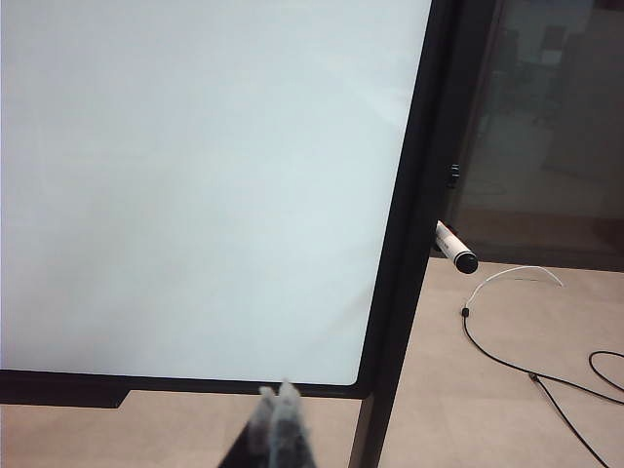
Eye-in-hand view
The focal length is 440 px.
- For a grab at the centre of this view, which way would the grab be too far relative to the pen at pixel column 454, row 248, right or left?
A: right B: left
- B: left
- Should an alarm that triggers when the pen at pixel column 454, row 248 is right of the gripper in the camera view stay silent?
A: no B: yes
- A: no
